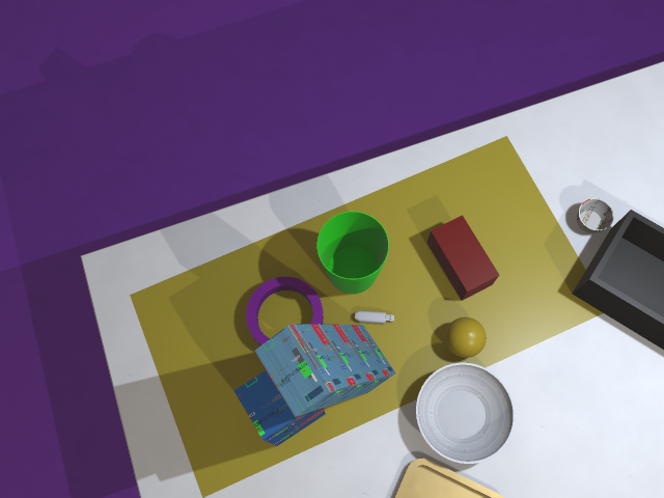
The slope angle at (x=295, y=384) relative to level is 21 deg.
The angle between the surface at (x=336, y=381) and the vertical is 21 deg.
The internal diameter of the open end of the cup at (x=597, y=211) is 0.044 m.
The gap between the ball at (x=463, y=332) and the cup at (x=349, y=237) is 0.112 m.
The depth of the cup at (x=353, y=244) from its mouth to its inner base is 0.105 m.
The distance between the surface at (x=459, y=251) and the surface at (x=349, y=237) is 0.147 m.
